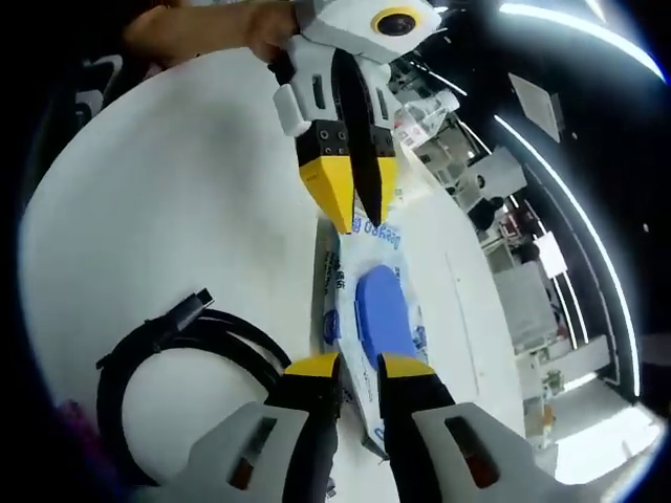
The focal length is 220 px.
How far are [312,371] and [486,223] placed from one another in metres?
3.277

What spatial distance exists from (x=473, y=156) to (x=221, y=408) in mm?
5612

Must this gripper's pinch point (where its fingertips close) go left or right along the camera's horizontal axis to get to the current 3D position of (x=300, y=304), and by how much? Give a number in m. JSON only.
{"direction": "left", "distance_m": 0.051}

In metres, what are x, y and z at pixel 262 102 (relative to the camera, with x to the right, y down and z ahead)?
(-0.125, -0.201, 0.221)

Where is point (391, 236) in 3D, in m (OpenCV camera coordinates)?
(0.036, -0.021, 0.239)

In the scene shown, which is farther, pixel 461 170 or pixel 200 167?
pixel 461 170

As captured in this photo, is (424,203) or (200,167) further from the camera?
(424,203)

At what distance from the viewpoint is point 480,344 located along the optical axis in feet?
1.269

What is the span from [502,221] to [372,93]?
4.004m

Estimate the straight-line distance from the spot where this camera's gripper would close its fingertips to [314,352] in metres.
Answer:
0.043

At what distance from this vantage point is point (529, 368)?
1956mm

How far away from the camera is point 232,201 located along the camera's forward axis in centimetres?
14.2

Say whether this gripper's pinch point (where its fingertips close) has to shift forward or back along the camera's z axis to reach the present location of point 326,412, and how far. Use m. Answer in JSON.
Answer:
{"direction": "back", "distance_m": 0.068}

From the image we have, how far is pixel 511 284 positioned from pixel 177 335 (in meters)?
1.409

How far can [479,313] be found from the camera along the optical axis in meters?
0.467

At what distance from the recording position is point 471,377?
0.965 feet

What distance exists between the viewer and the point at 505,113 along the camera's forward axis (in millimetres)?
3180

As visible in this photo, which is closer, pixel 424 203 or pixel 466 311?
pixel 466 311

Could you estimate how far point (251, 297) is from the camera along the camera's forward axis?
125 millimetres

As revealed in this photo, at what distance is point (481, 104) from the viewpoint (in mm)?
3632

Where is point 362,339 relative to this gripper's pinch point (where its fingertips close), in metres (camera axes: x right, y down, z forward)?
(-0.008, 0.005, 0.026)

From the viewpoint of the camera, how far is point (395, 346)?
17.5cm

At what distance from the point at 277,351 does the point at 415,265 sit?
0.776 ft

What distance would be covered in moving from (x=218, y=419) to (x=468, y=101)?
588.0 cm

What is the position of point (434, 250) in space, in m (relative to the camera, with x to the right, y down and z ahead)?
(0.142, -0.008, 0.398)

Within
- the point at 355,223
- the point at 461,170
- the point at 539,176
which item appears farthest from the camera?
the point at 539,176

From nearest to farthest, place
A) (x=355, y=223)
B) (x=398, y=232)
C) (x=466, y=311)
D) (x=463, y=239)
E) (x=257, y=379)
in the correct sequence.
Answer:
(x=257, y=379) → (x=355, y=223) → (x=398, y=232) → (x=466, y=311) → (x=463, y=239)
